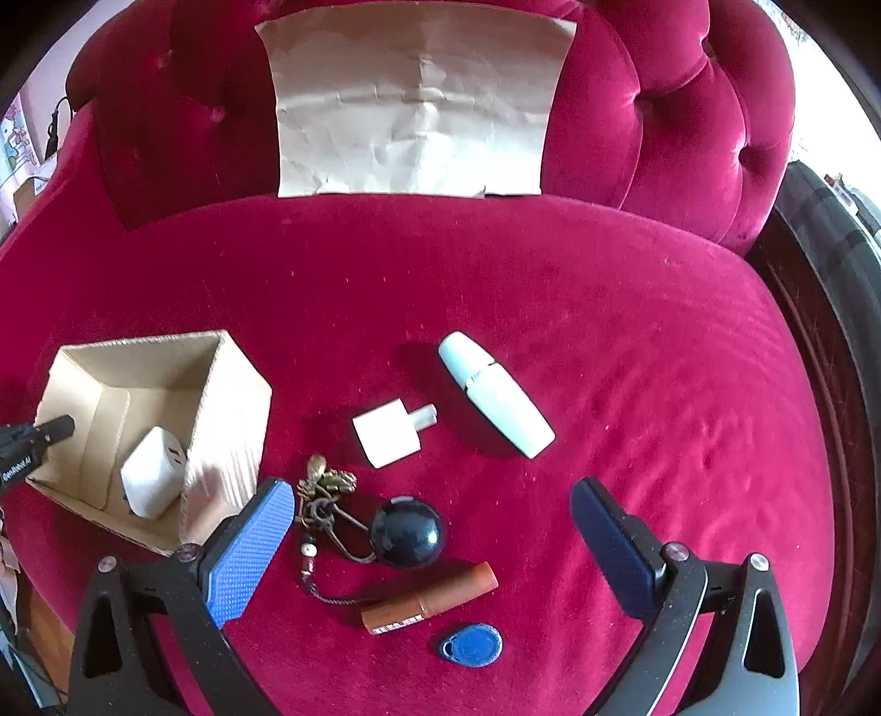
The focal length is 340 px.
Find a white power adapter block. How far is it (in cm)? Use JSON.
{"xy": [386, 431], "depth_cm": 18.1}
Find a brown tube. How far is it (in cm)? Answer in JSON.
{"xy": [405, 610], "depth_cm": 14.8}
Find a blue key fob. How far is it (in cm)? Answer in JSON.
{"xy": [475, 647], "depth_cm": 14.6}
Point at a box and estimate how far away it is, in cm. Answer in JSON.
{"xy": [197, 386], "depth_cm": 20.2}
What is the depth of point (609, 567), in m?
0.077
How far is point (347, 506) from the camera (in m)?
0.185
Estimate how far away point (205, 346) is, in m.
0.160
